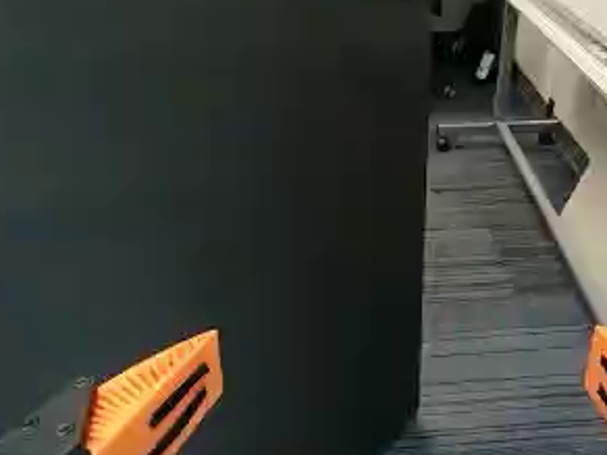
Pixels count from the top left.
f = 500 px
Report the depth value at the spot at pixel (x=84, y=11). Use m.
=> 0.402 meters.
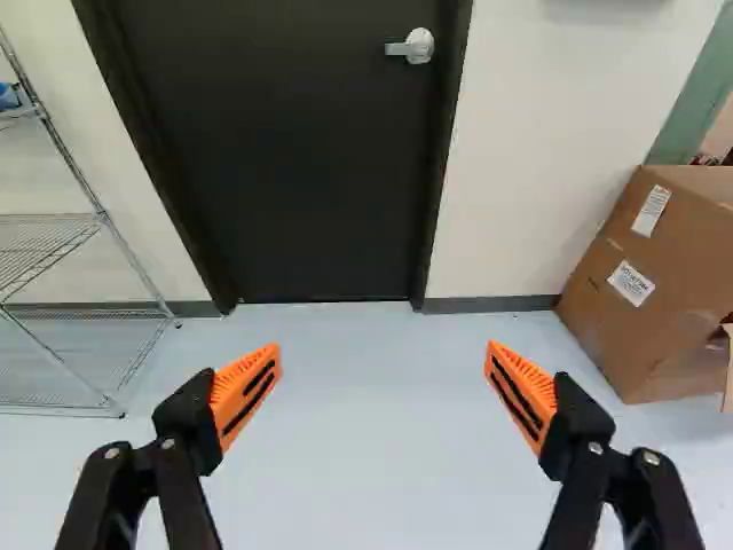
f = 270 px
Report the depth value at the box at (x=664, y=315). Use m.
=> 0.795 meters.
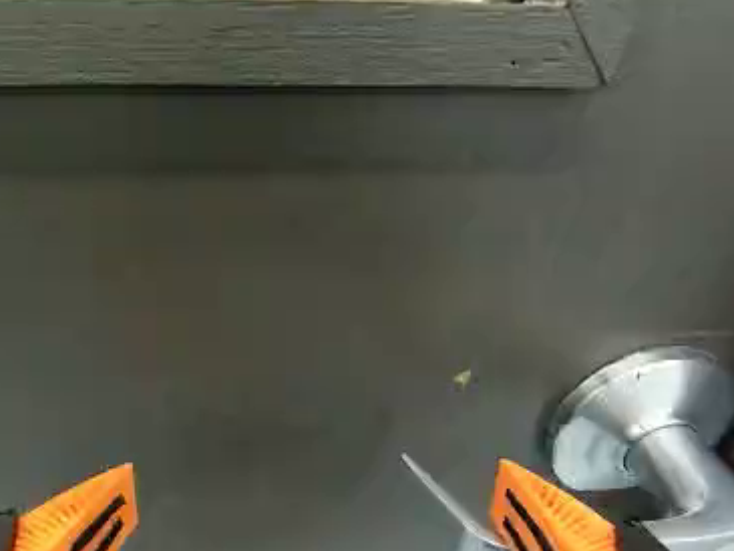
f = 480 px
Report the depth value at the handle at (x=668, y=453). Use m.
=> 0.212 meters.
